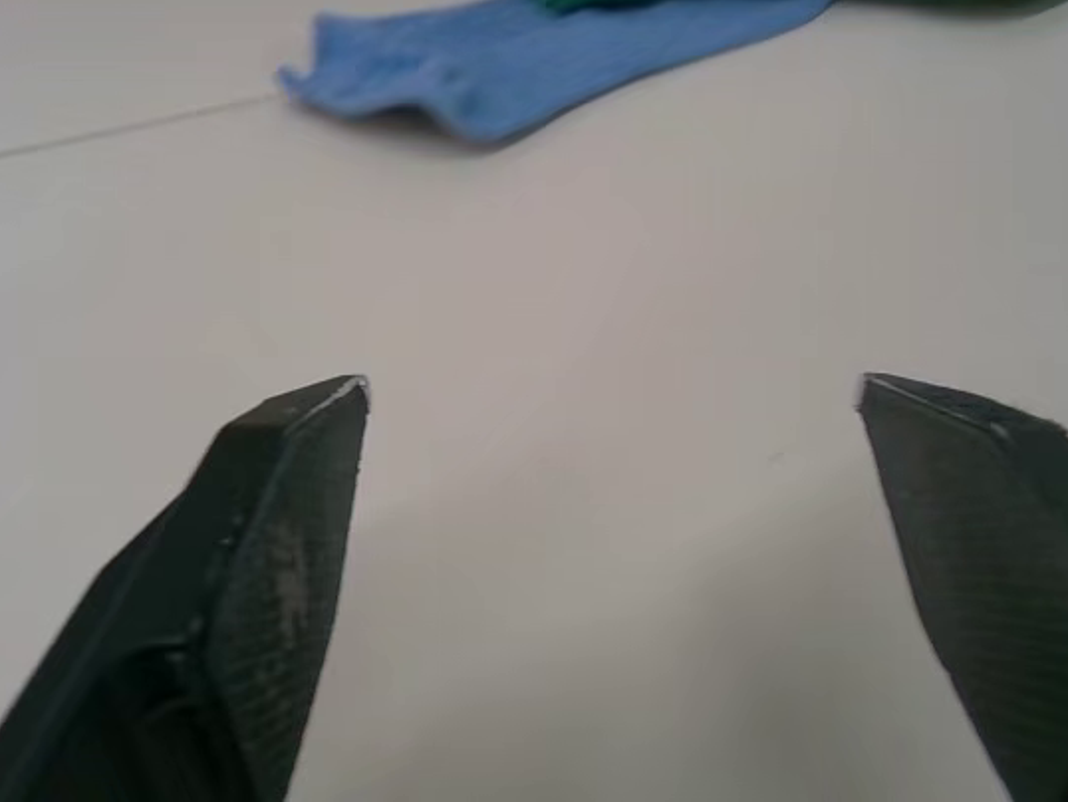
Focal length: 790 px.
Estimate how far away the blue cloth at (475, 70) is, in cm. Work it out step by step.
True span ≈ 17.8 cm
Endpoints: (288, 91), (760, 40)
Apparent span = √((760 − 288)² + (91 − 40)²) = 475 px
Distance = focal length × true span ÷ apparent span = 790 × 17.8 ÷ 475 = 29.6 cm
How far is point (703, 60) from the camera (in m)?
0.297
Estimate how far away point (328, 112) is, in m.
0.273
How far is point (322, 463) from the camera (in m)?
0.081
